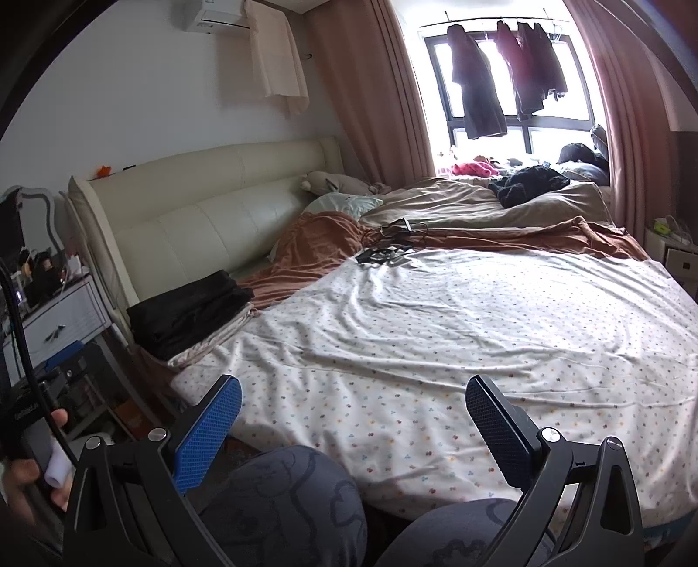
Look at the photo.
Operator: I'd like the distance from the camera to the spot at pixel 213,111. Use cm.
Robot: 110.4 cm
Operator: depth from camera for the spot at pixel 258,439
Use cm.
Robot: 35.6 cm
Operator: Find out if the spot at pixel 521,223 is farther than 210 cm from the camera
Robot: No
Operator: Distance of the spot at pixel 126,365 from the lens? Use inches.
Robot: 26.5 in
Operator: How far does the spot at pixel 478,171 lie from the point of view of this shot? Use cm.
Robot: 159.8 cm
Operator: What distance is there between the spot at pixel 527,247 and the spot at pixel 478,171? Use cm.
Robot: 111.3 cm
